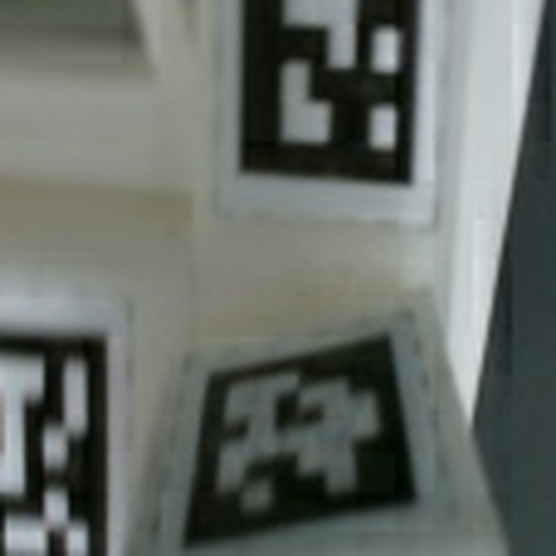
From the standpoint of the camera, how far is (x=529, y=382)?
0.20 m

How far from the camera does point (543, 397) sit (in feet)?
0.66

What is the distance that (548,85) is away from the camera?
182mm

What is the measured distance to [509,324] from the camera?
196 mm

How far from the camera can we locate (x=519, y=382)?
0.20 meters
